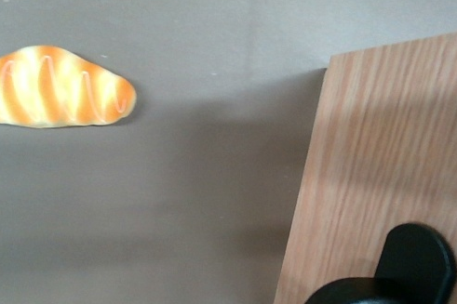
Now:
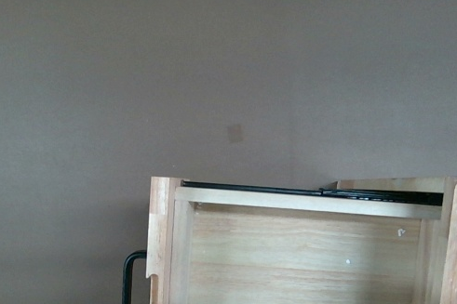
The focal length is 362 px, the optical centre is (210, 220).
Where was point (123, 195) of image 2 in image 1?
out of view
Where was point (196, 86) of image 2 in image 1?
out of view
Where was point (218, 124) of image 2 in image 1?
out of view
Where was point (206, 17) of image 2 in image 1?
out of view
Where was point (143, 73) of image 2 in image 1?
out of view
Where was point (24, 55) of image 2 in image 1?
out of view
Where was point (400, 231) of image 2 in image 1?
out of view
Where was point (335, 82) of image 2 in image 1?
out of view
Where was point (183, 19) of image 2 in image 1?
out of view
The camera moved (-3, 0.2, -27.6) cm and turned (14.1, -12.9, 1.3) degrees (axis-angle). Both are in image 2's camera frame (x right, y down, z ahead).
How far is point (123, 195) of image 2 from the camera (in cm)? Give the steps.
Same point in image 1: out of view, so can't triangulate
Estimated depth ≈ 63.4 cm
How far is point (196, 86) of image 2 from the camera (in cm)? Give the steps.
Same point in image 1: out of view, so can't triangulate
Estimated depth ≈ 60.9 cm
